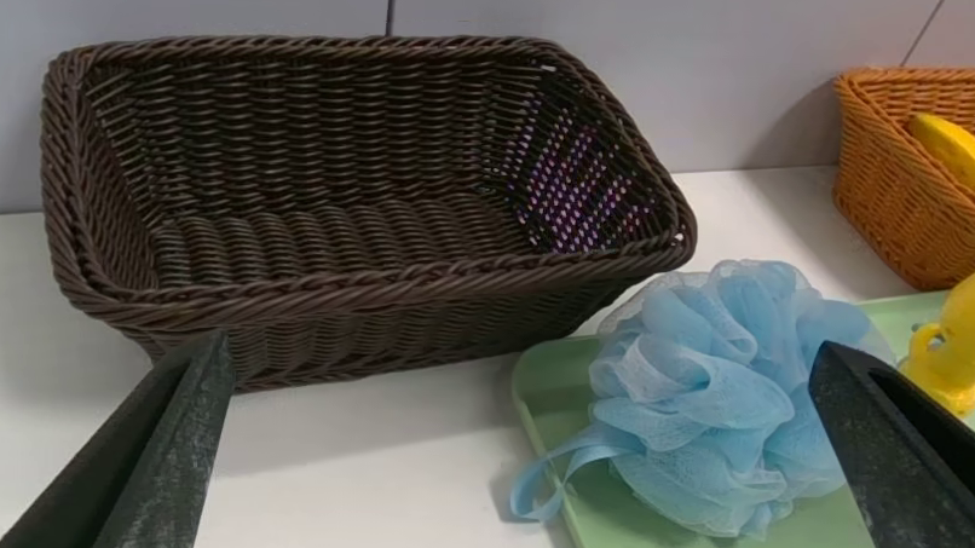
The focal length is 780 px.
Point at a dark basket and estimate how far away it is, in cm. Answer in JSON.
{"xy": [382, 202], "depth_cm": 49.9}
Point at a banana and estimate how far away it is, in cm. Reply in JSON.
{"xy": [974, 163], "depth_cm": 57.6}
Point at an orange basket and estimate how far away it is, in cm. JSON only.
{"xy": [926, 220], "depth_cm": 51.0}
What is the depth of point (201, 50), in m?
0.407
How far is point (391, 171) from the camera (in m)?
0.491
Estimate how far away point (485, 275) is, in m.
0.339
